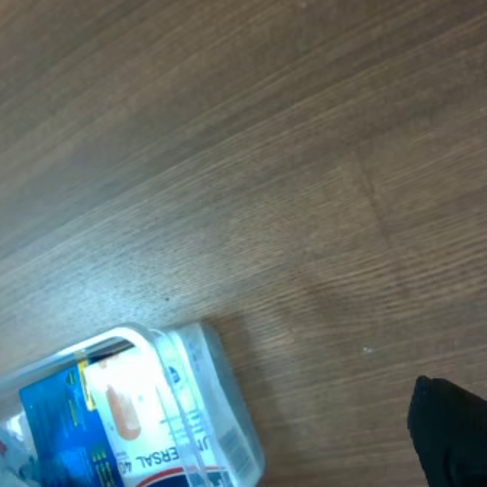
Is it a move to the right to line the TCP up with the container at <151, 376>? no
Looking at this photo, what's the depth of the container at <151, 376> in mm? approx. 293 mm
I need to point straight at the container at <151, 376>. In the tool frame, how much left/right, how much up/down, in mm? 30 mm to the left, 137 mm down
